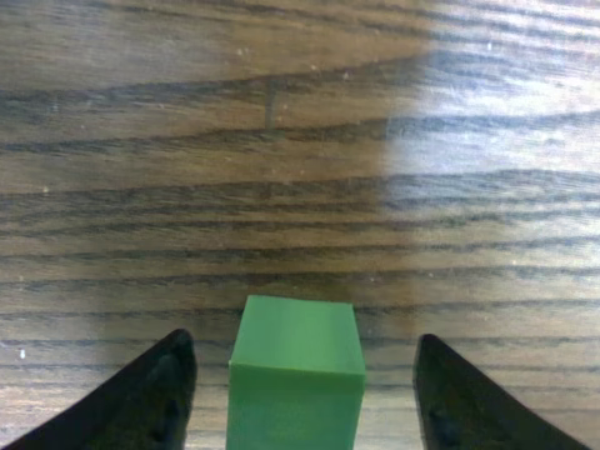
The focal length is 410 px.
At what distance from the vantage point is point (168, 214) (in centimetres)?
9.3

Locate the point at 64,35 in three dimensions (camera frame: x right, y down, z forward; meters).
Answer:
(-0.047, -0.038, 0.082)

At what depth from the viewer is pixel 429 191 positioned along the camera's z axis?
0.301ft

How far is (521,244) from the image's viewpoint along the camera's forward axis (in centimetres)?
9.5

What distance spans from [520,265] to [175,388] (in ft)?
0.27

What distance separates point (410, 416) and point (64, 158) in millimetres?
108

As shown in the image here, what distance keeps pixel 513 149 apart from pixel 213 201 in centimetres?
6.7

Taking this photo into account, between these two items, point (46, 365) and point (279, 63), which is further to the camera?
point (46, 365)

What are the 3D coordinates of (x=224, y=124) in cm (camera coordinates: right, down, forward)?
(-1.6, -2.1, 8.7)

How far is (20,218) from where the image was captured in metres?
0.09

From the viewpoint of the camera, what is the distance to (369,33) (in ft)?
0.27

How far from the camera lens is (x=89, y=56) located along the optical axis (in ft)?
0.27

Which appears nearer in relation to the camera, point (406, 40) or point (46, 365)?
point (406, 40)

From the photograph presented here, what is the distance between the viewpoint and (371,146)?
89 millimetres

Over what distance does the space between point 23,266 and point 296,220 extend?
6.6cm

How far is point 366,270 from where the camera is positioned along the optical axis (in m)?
0.10

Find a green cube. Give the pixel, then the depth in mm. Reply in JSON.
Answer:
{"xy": [294, 363], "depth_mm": 78}
